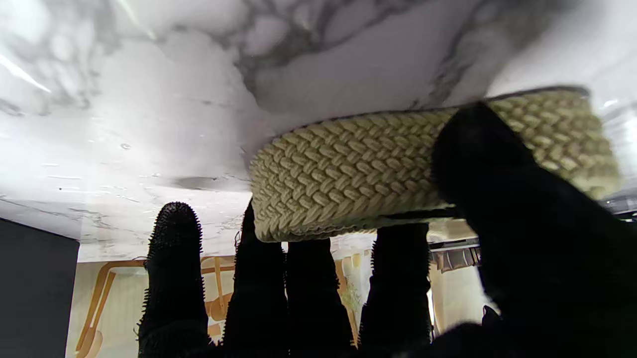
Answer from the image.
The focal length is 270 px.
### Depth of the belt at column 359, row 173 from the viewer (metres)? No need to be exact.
Close to 0.08 metres.

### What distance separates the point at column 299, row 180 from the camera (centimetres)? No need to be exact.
Somewhere near 9 centimetres.

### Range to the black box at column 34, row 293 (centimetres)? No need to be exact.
Around 18 centimetres.

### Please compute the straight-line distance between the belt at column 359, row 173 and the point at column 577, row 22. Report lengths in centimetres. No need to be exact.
About 6 centimetres, straight-line.

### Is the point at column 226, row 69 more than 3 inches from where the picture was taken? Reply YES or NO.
NO

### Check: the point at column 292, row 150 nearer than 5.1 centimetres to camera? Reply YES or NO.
NO

